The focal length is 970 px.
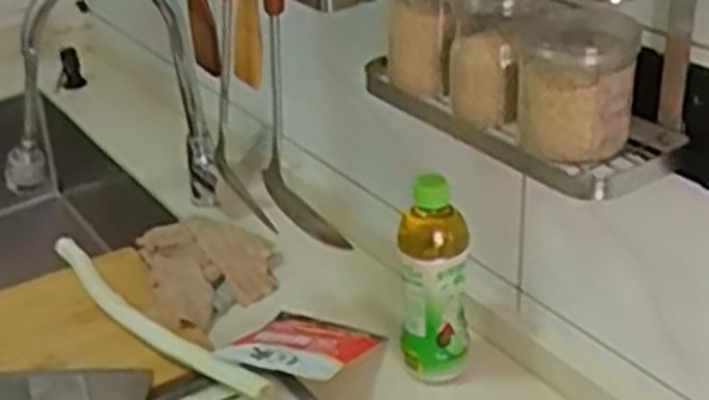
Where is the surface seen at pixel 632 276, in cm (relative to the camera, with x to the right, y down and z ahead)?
(23.5, 6.4, 83.6)

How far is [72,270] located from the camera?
1089 millimetres

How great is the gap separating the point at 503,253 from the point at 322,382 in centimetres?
21.2

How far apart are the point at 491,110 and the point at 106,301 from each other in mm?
495

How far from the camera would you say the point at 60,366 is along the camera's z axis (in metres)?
0.990

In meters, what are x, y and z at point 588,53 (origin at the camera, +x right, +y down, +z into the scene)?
(0.159, -0.100, 0.668)

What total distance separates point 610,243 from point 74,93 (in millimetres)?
1028

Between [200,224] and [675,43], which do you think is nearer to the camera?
[675,43]

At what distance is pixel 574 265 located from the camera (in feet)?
2.939

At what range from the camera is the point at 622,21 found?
2.233 feet

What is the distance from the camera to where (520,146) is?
720 mm

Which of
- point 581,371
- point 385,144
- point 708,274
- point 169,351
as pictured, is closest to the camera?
point 708,274

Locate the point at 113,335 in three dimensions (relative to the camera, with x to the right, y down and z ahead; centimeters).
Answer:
(-25.7, 14.5, 102.4)

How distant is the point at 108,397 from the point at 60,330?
0.402 feet

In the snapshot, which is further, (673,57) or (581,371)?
(581,371)

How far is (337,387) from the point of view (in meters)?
0.916

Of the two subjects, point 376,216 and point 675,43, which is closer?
point 675,43

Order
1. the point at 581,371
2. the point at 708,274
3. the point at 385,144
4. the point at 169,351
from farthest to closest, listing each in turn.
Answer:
the point at 385,144
the point at 169,351
the point at 581,371
the point at 708,274

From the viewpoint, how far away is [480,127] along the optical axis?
767mm

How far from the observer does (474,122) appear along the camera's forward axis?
770 millimetres

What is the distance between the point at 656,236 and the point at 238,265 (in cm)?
47.5

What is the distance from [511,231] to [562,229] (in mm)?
53

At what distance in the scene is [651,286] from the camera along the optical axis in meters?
0.820
